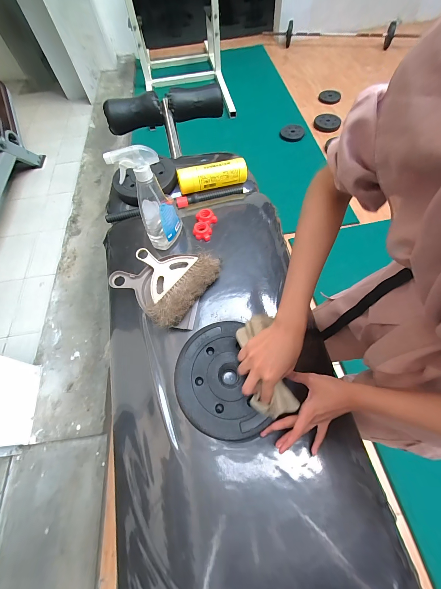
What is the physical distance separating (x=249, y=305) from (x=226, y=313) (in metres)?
0.050

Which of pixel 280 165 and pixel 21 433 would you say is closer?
pixel 21 433

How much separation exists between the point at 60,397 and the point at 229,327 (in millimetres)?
917

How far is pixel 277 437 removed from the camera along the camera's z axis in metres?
0.448

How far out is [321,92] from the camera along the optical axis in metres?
1.811

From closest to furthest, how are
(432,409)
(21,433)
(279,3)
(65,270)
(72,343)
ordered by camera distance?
1. (432,409)
2. (21,433)
3. (72,343)
4. (65,270)
5. (279,3)

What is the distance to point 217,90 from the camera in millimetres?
1007

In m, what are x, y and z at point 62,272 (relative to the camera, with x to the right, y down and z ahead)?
(-0.828, -0.119, 1.333)

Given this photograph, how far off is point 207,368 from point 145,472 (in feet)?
0.638

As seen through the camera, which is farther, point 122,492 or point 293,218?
point 293,218

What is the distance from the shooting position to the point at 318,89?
6.116 feet

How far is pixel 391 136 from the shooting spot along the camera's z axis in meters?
0.215

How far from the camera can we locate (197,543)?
40.5cm

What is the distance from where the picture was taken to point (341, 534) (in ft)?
1.341

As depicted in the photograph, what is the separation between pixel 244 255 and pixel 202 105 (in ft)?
2.817

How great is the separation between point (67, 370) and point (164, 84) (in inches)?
94.90

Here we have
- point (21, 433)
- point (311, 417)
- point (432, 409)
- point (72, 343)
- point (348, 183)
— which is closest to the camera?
point (348, 183)

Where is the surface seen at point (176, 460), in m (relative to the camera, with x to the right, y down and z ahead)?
(-0.074, 0.274, 0.448)

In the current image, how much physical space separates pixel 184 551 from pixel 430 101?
1.957 feet

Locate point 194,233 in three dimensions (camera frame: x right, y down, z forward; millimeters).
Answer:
(-60, -145, 598)

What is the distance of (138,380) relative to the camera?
0.517 meters

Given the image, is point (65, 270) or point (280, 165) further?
point (280, 165)

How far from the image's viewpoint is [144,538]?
0.421 meters
